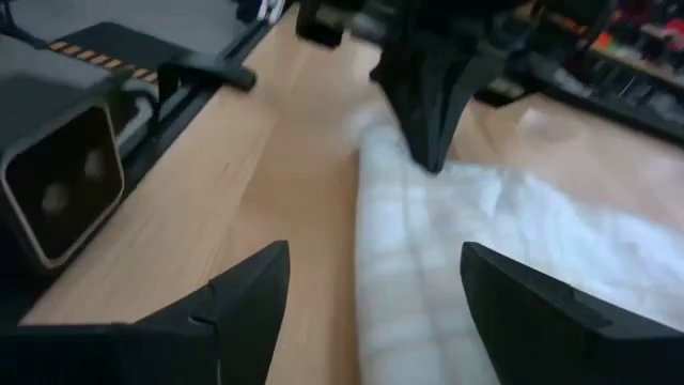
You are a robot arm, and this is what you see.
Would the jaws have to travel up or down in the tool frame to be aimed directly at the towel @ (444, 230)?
Go down.
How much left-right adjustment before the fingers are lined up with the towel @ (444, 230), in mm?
Estimate: 41 millimetres to the right.
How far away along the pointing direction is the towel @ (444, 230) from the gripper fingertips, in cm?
About 6.5 centimetres.
